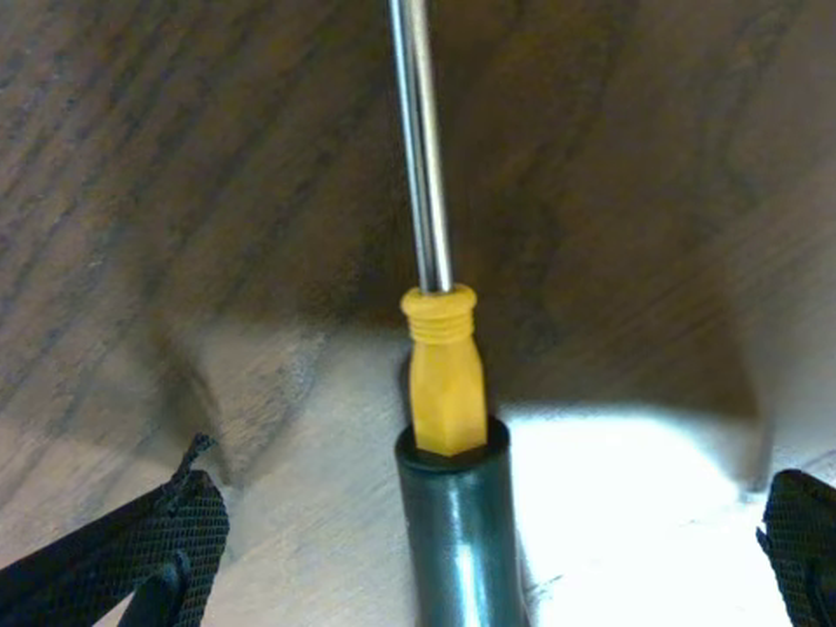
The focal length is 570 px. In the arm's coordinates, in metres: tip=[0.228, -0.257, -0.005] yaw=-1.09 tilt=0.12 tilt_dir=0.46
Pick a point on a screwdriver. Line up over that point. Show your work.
Screwdriver: pixel (444, 377)
Spot straight below the gripper: (488, 518)
Error right in the image ~ -0.006 m
Error up in the image ~ 0.029 m
Image right, in the arm's axes = (cos(yaw), sin(yaw)) = (cos(-1.09), sin(-1.09)) = (0.462, -0.887)
Image up, in the arm's axes = (-sin(yaw), cos(yaw)) = (0.887, 0.462)
Move = error right * image right + error up * image up = -0.006 * (0.462, -0.887) + 0.029 * (0.887, 0.462) = (0.023, 0.019) m
Target = tip + move = (0.228, -0.257) + (0.023, 0.019) = (0.251, -0.238) m
Distance to move = sqrt(0.023**2 + 0.019**2) = 0.030 m
Lined up before the move (within 0.02 m)? 0.030 >= 0.02, so no
